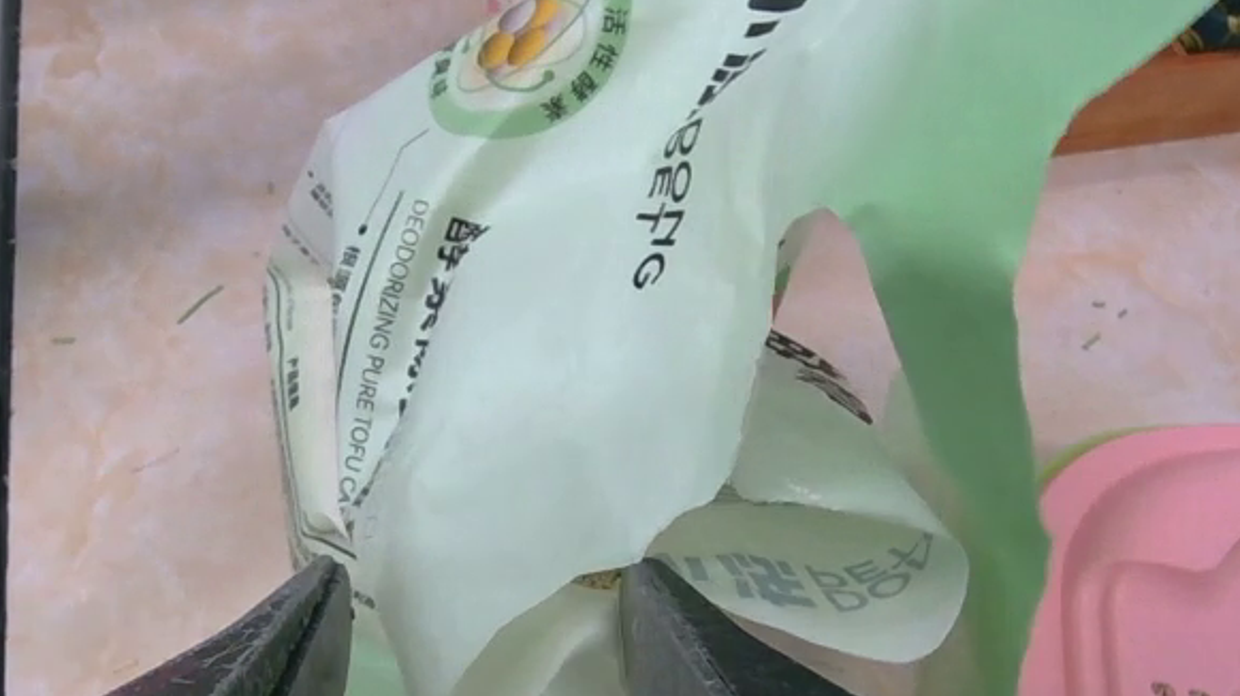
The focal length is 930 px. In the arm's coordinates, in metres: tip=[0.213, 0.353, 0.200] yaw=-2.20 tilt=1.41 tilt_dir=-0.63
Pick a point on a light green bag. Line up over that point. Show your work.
Light green bag: at (743, 80)
Where the gripper would land: (490, 577)
Error right in the picture ≈ 0.041 m
Error up in the picture ≈ 0.072 m
Picture right, in the arm's axes = (cos(yaw), sin(yaw)) = (cos(-2.20), sin(-2.20)) = (-0.589, -0.808)
Picture up, in the arm's axes = (-sin(yaw), cos(yaw)) = (0.808, -0.589)
Move = error right · picture right + error up · picture up = 0.041 · (-0.589, -0.808) + 0.072 · (0.808, -0.589) = (0.034, -0.076) m
New position = tip + move = (0.213, 0.353) + (0.034, -0.076) = (0.247, 0.277) m
Distance to move = √(0.034² + (-0.076)²) = 0.083 m
Already lined up (within 0.02 m)? 0.083 ≥ 0.02, so no
